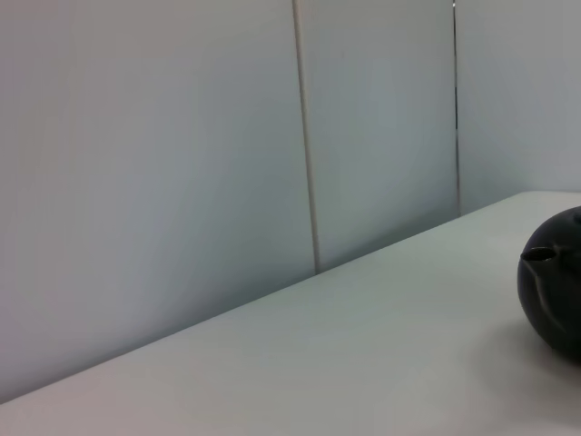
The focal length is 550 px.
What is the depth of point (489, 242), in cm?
59.2
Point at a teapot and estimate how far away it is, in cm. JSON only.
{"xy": [556, 290], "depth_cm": 27.6}
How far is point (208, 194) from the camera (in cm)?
46.9
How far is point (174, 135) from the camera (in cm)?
44.0
